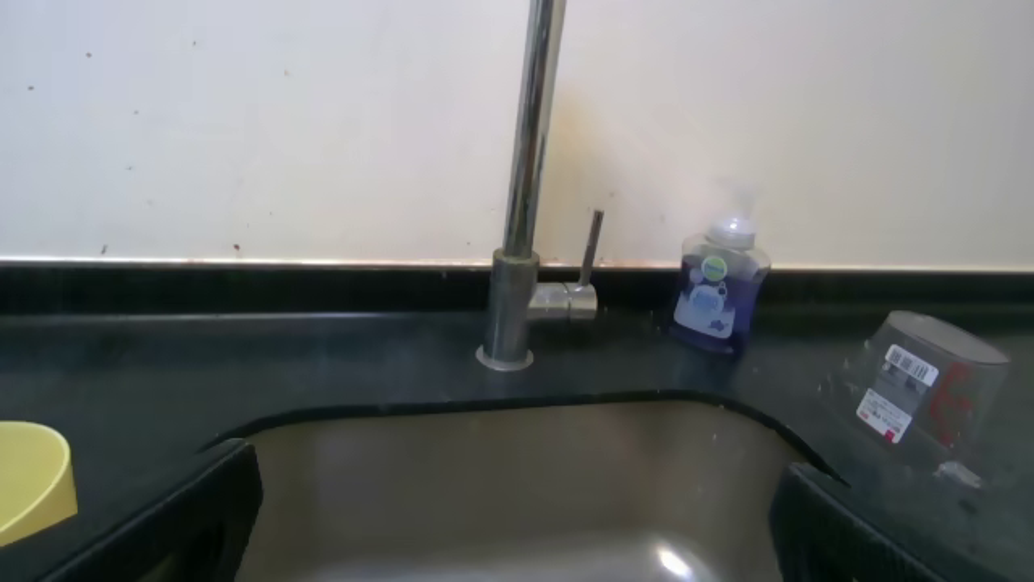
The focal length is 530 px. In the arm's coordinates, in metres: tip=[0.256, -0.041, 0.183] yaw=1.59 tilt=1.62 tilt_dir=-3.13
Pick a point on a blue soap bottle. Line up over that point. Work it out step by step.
Blue soap bottle: pixel (719, 291)
Where the gripper would land: below the picture
Error right in the picture: about 0.193 m
Error up in the picture: about 0.373 m
Picture right, in the arm's axes = (cos(yaw), sin(yaw)) = (cos(1.59), sin(1.59)) = (-0.019, 1.000)
Picture up, in the arm's axes = (-sin(yaw), cos(yaw)) = (-1.000, -0.019)
Move = error right * picture right + error up * picture up = 0.193 * (-0.019, 1.000) + 0.373 * (-1.000, -0.019) = (-0.377, 0.186) m
Target = tip + move = (0.256, -0.041) + (-0.377, 0.186) = (-0.121, 0.145) m
Length of the move = sqrt((-0.377)^2 + 0.186^2) = 0.420 m
Lined up to begin with (within 0.02 m)? 0.420 >= 0.02, so no
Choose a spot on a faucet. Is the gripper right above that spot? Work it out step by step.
Faucet: pixel (525, 180)
Where the gripper would land: below the picture
Error right in the picture: about 0.005 m
Error up in the picture: about 0.306 m
Picture right, in the arm's axes = (cos(yaw), sin(yaw)) = (cos(1.59), sin(1.59)) = (-0.019, 1.000)
Picture up, in the arm's axes = (-sin(yaw), cos(yaw)) = (-1.000, -0.019)
Move = error right * picture right + error up * picture up = 0.005 * (-0.019, 1.000) + 0.306 * (-1.000, -0.019) = (-0.306, -0.001) m
Target = tip + move = (0.256, -0.041) + (-0.306, -0.001) = (-0.050, -0.042) m
Length of the move = sqrt((-0.306)^2 + (-0.001)^2) = 0.306 m
Lined up (within 0.02 m)? 0.306 >= 0.02, so no
